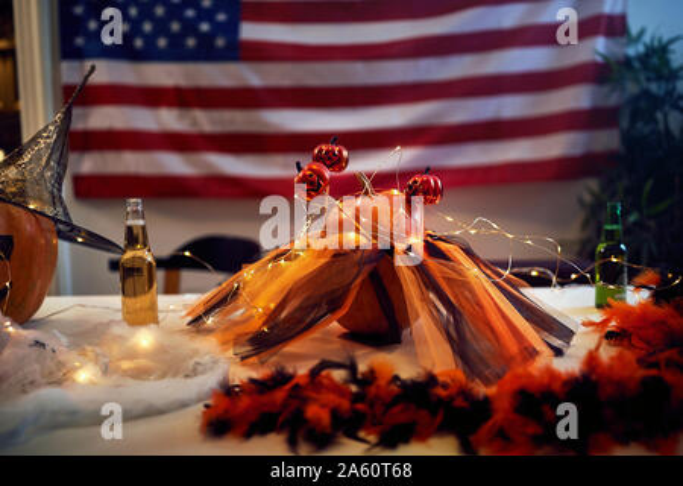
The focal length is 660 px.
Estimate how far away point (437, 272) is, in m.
1.073
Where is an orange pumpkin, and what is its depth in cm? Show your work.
Position in the image: (383, 278)
Edge pixels: (374, 195), (380, 337)
Size in pixels = √((380 − 374)² + (337 − 195)²) = 142 px
True size ≈ 24.3 cm
Distance = focal length × true size / size in pixels = 660 × 24.3 / 142 = 112.9 cm
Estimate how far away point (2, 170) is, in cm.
124.1
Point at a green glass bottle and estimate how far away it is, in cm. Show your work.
Position in the image: (610, 260)
Edge pixels: (604, 306), (613, 202)
Size in pixels = √((613 − 604)² + (306 − 202)²) = 104 px
True size ≈ 22.6 cm
Distance = focal length × true size / size in pixels = 660 × 22.6 / 104 = 143.4 cm
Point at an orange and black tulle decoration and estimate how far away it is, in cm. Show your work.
Position in the image: (386, 304)
Edge pixels: (210, 292), (574, 325)
Size in pixels = √((574 − 210)² + (325 − 292)²) = 365 px
True size ≈ 59.6 cm
Distance = focal length × true size / size in pixels = 660 × 59.6 / 365 = 107.8 cm
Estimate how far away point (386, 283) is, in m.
1.110
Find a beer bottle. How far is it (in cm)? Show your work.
Position in the image: (137, 269)
Edge pixels: (134, 199), (140, 324)
Size in pixels = √((140 − 134)² + (324 − 199)²) = 125 px
True size ≈ 24.1 cm
Distance = focal length × true size / size in pixels = 660 × 24.1 / 125 = 127.2 cm
